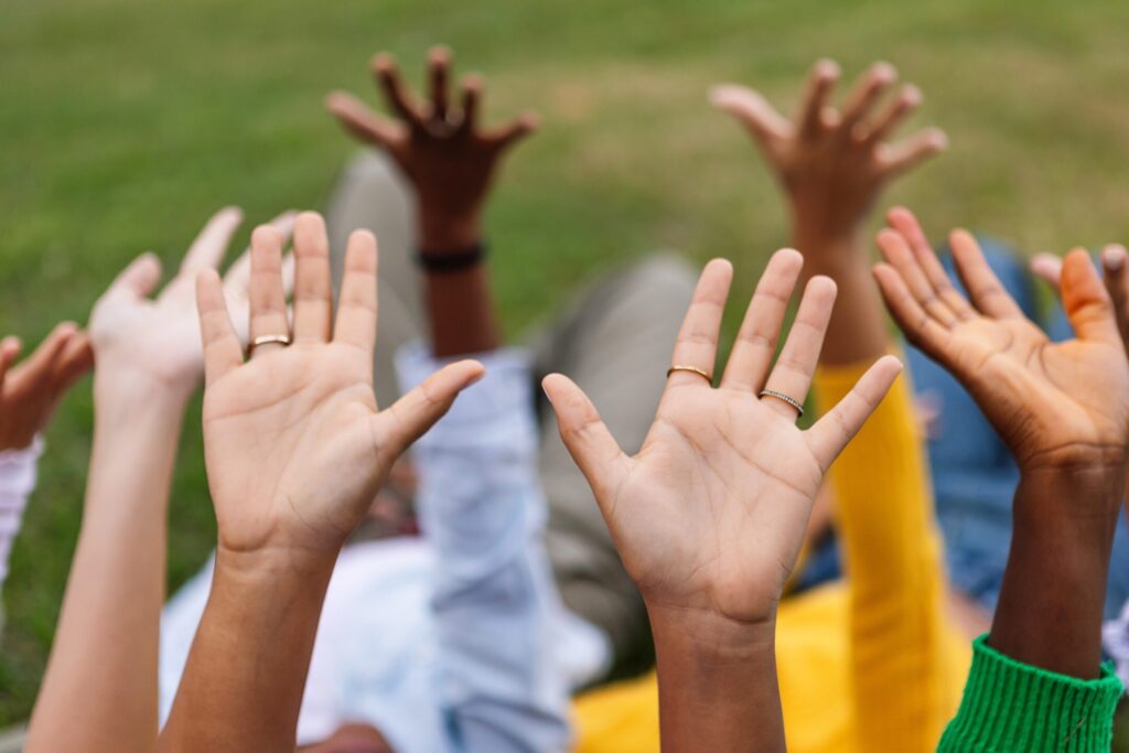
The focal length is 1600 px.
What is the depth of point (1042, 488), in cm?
99.8
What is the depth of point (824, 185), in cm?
135.2
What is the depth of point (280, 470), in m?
0.98
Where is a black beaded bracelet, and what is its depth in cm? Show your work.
Location: (452, 259)
Endpoints: (417, 264), (485, 254)
Size in the image = √((485 - 417)² + (264 - 254)²) = 69 px
Actual size ≈ 6.3 cm
Depth = focal length × actual size / size in the image = 1600 × 6.3 / 69 = 146.1 cm
